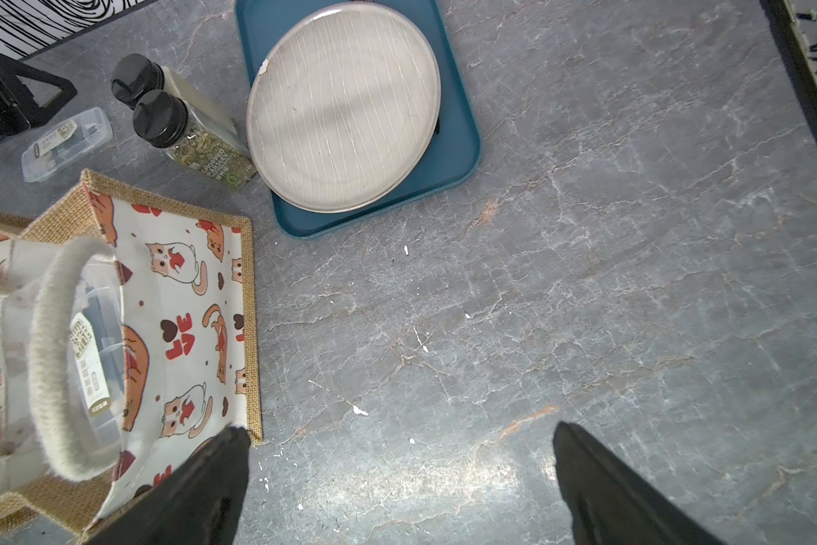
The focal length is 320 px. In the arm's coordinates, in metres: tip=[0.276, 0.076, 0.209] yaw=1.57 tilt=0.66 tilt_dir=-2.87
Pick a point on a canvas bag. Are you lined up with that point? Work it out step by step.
Canvas bag: pixel (186, 311)
Spot straight below the gripper: (448, 358)
Error right in the picture: about -0.195 m
Error up in the picture: about 0.038 m
Picture right, in the arm's axes = (cos(yaw), sin(yaw)) = (cos(1.57), sin(1.57)) = (0.001, 1.000)
Picture up, in the arm's axes = (-sin(yaw), cos(yaw)) = (-1.000, 0.001)
Move = error right * picture right + error up * picture up = -0.195 * (0.001, 1.000) + 0.038 * (-1.000, 0.001) = (-0.038, -0.195) m
New position = tip + move = (0.276, 0.076) + (-0.038, -0.195) = (0.238, -0.119) m
Distance to move = sqrt((-0.038)^2 + (-0.195)^2) = 0.199 m
Lined up (within 0.02 m)? 0.199 >= 0.02, so no
